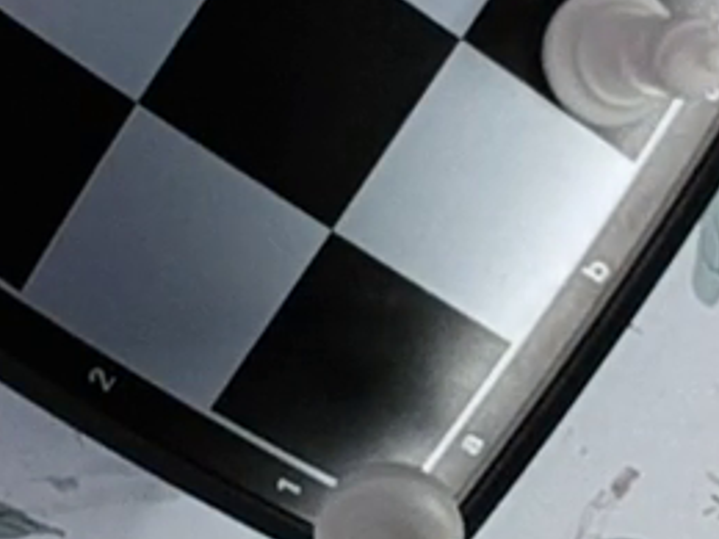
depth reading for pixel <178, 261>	0.128 meters
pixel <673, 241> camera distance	0.137 meters
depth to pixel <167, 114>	0.122 meters
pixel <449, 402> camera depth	0.138 meters
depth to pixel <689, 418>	0.163 meters
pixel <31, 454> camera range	0.150 meters
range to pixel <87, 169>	0.123 meters
